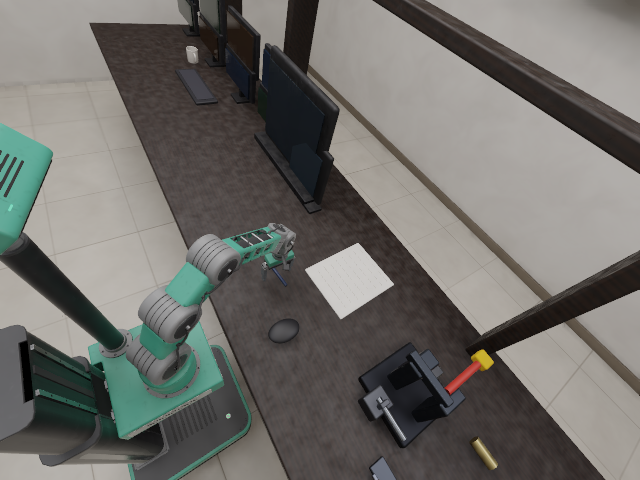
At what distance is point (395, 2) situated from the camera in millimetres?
1066

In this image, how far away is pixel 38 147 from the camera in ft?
1.487

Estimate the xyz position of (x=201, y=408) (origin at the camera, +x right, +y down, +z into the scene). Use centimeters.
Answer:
(-56.7, 80.6, 139.2)

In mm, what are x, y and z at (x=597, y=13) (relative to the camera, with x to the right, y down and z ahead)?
(1704, -1391, 1787)

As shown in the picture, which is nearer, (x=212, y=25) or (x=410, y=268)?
(x=410, y=268)

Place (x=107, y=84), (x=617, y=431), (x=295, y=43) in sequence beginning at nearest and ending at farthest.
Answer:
(x=295, y=43) < (x=617, y=431) < (x=107, y=84)

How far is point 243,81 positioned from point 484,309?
2.509 metres

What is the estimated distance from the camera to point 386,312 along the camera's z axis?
1312 mm

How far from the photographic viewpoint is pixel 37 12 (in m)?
2.568

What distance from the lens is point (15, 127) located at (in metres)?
2.530

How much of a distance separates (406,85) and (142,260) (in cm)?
296.3

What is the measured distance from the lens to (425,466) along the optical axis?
3.247ft

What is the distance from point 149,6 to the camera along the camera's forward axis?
115.30 inches

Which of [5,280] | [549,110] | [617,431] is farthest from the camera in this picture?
[617,431]

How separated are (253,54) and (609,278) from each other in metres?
1.942

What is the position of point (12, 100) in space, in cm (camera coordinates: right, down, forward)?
(-287.1, -130.3, 271.8)

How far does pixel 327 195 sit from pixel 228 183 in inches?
21.81

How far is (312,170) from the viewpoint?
1.478 metres

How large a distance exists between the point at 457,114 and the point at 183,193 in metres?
2.502

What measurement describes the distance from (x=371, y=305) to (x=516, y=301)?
75.57 inches

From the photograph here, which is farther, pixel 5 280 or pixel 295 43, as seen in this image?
pixel 5 280

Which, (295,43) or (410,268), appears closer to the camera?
(410,268)

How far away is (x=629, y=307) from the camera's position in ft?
6.936
